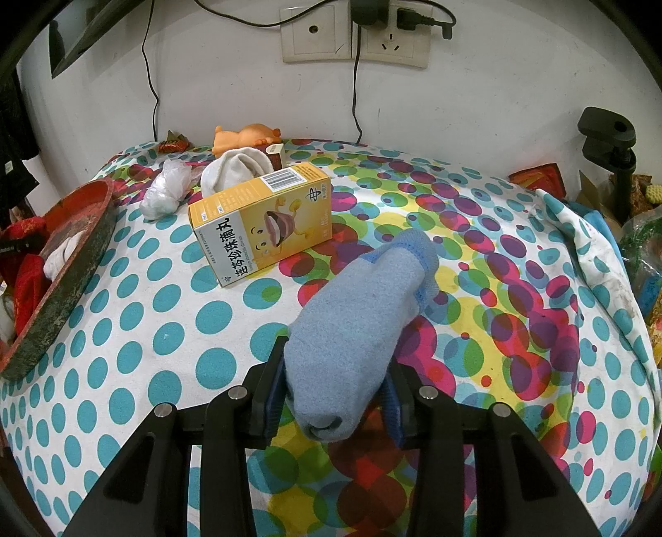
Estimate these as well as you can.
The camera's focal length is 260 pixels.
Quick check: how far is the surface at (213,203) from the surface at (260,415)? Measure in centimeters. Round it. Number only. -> 12
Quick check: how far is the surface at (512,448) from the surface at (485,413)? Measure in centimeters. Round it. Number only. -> 2
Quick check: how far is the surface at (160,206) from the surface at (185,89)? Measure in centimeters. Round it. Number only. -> 25
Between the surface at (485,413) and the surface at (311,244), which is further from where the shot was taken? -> surface at (311,244)
